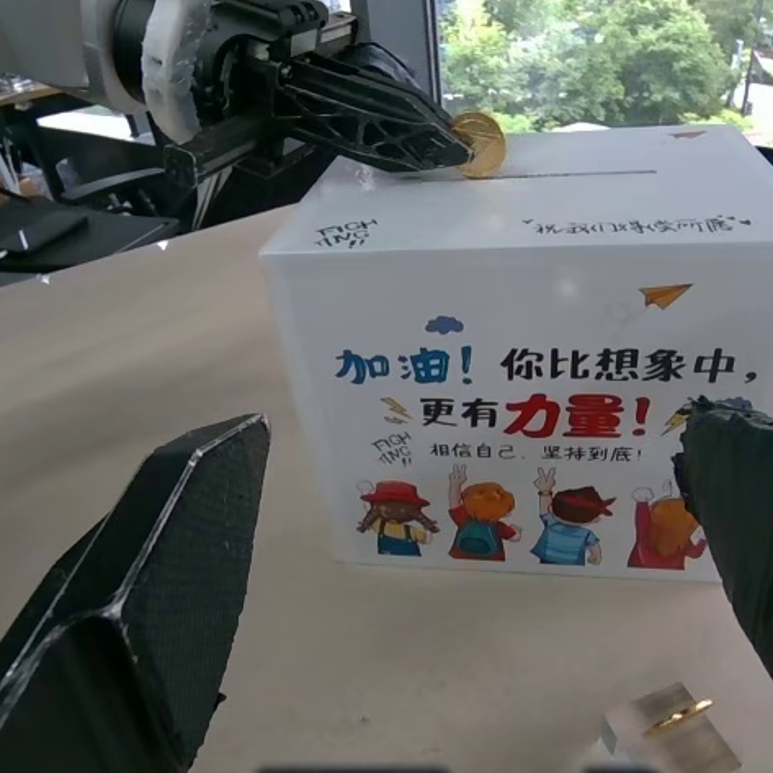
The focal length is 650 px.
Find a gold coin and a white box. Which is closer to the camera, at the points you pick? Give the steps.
Gold coin: at (478, 128), depth ~ 23.1 cm
White box: at (517, 324), depth ~ 19.9 cm
Compare the depths: 19.9 < 23.1
Closer: white box
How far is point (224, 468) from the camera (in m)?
0.085
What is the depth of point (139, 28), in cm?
24.1
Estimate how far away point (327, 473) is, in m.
0.249
